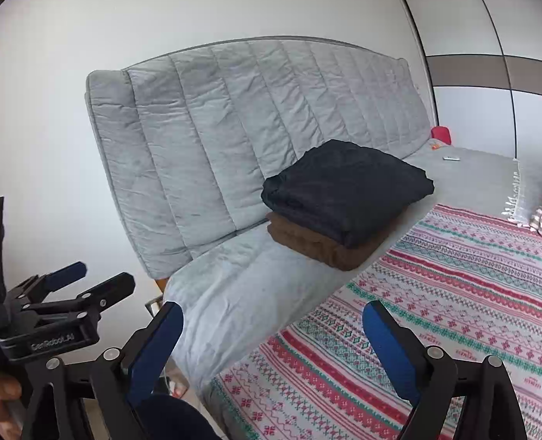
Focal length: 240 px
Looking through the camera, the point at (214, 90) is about 0.600 metres away.
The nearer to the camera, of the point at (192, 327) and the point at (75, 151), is the point at (192, 327).
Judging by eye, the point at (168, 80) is 0.528 metres from the camera.
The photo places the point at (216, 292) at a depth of 0.503 metres.
